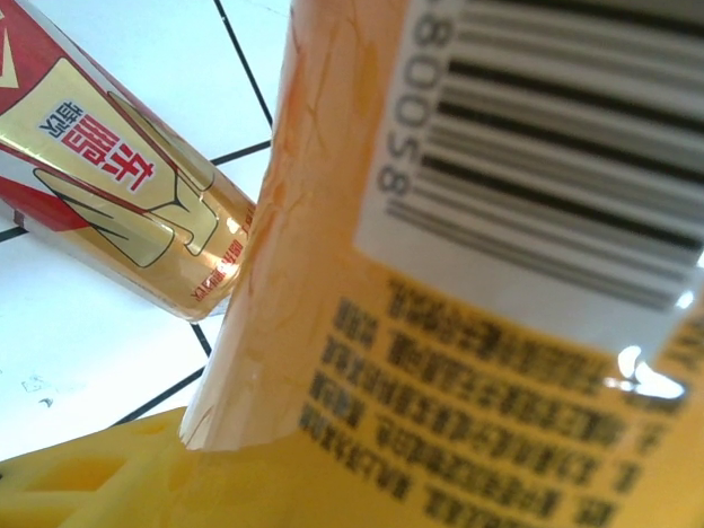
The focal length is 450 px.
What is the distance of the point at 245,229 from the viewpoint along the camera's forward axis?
0.193 metres

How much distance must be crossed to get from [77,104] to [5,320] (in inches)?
4.00

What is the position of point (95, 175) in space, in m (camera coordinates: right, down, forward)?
(-0.092, -0.032, 0.157)

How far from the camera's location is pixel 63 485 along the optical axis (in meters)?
0.065

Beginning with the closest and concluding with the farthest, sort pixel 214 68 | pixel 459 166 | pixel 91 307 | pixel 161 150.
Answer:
pixel 459 166
pixel 161 150
pixel 91 307
pixel 214 68

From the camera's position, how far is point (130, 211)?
164 mm

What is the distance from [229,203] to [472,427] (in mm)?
161

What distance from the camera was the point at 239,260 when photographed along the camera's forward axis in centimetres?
19.0

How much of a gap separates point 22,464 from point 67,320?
15.9 cm

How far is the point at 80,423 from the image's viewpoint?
0.201 metres

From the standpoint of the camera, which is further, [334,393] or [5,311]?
[5,311]

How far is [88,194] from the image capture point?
15.7 centimetres

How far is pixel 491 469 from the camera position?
0.050 metres

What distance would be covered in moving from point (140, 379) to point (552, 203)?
0.725 feet

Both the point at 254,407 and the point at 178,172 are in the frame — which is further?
the point at 178,172

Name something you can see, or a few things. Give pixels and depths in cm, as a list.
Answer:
- barcode bottle (474, 274): 5.2 cm
- red-gold bottle (112, 183): 16.1 cm

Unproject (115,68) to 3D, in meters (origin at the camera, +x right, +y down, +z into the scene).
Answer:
(-0.121, -0.100, 0.226)

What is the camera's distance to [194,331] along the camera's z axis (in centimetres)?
23.7
